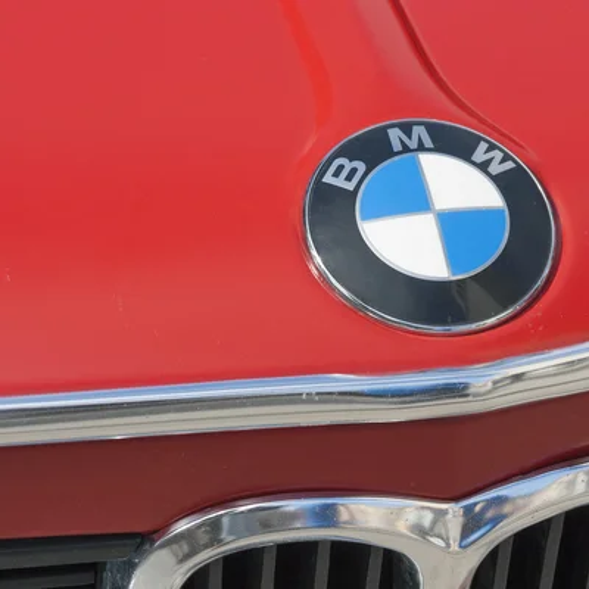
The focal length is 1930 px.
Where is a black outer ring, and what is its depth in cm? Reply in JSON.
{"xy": [427, 293], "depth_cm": 60.9}
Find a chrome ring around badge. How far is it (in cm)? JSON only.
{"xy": [429, 226], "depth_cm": 62.1}
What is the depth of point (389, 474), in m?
0.623
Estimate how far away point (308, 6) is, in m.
0.686
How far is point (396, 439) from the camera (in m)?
0.613
